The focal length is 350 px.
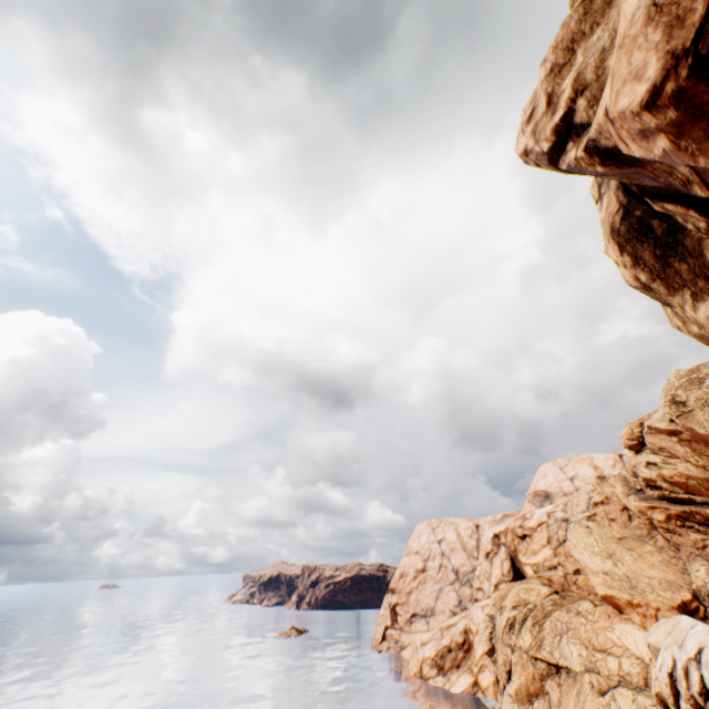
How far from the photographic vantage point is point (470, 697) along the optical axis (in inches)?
2142

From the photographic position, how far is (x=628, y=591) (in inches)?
1617

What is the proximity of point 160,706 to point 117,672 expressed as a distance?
85.6ft

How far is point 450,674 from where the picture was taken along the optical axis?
6034 centimetres

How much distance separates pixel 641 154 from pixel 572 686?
57.3 m

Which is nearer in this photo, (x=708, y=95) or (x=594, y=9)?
(x=708, y=95)

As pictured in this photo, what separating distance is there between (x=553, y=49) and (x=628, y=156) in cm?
342

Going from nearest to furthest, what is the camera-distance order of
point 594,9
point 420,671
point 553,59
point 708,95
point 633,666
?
point 708,95 < point 594,9 < point 553,59 < point 633,666 < point 420,671

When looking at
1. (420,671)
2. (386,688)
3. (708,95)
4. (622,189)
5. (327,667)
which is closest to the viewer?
(708,95)

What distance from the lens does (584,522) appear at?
49438 millimetres

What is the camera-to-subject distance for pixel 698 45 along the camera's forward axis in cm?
326

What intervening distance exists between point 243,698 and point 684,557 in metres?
65.7

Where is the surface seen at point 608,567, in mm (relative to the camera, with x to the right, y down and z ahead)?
(31870, 26732, 44438)

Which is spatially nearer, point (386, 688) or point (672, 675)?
point (672, 675)

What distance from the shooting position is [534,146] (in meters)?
7.86

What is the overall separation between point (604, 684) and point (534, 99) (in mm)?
54975

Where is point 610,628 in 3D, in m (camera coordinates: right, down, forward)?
(30.54, 32.65, 42.22)

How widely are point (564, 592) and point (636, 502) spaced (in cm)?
2331

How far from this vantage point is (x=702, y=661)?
29625mm

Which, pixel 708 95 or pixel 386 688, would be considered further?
pixel 386 688

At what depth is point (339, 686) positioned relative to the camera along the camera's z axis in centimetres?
6075

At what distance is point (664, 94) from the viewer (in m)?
3.57

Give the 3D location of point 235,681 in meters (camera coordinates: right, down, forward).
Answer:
(-21.71, 59.68, 64.62)
